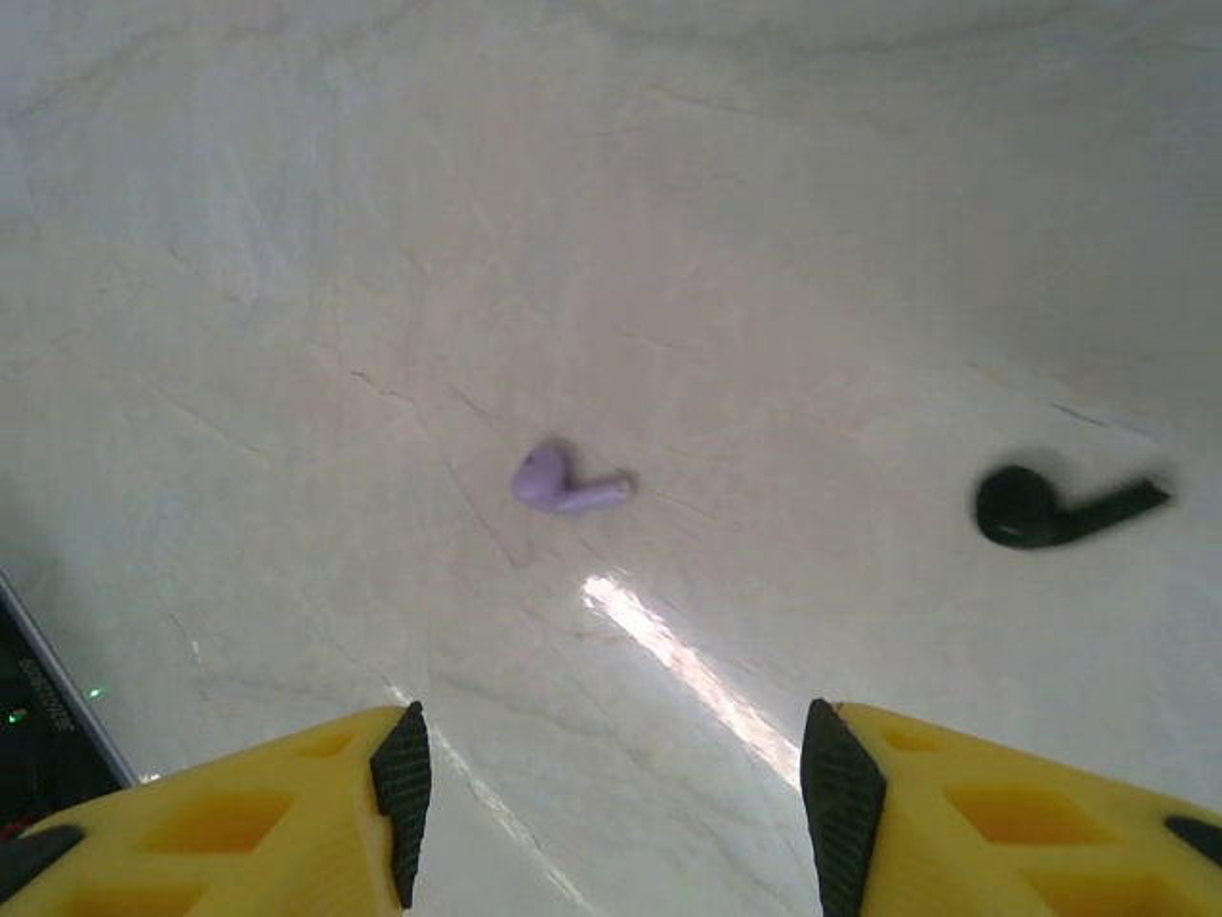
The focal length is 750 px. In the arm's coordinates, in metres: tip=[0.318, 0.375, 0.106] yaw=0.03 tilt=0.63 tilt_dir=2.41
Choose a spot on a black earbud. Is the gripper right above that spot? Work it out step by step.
Black earbud: at (1058, 507)
Going straight down, the gripper lands at: (799, 596)
Gap right in the image: about 0.052 m
Gap up in the image: about 0.023 m
Image right, in the arm's axes = (cos(yaw), sin(yaw)) = (cos(0.03), sin(0.03)) = (1.000, 0.030)
Image up, in the arm's axes = (-sin(yaw), cos(yaw)) = (-0.030, 1.000)
Move = gap right * image right + gap up * image up = 0.052 * (1.000, 0.030) + 0.023 * (-0.030, 1.000) = (0.051, 0.025) m
New position = tip + move = (0.318, 0.375) + (0.051, 0.025) = (0.369, 0.400) m
Length of the move = sqrt(0.051^2 + 0.025^2) = 0.057 m
Lined up (within 0.02 m)? 0.057 >= 0.02, so no
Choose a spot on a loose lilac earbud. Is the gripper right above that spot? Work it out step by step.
Loose lilac earbud: at (545, 478)
Going straight down, the gripper lands at: (799, 596)
Gap right in the image: about -0.066 m
Gap up in the image: about 0.027 m
Image right, in the arm's axes = (cos(yaw), sin(yaw)) = (cos(0.03), sin(0.03)) = (1.000, 0.030)
Image up, in the arm's axes = (-sin(yaw), cos(yaw)) = (-0.030, 1.000)
Move = gap right * image right + gap up * image up = -0.066 * (1.000, 0.030) + 0.027 * (-0.030, 1.000) = (-0.067, 0.025) m
New position = tip + move = (0.318, 0.375) + (-0.067, 0.025) = (0.251, 0.400) m
Length of the move = sqrt((-0.067)^2 + 0.025^2) = 0.072 m
Lined up (within 0.02 m)? 0.072 >= 0.02, so no
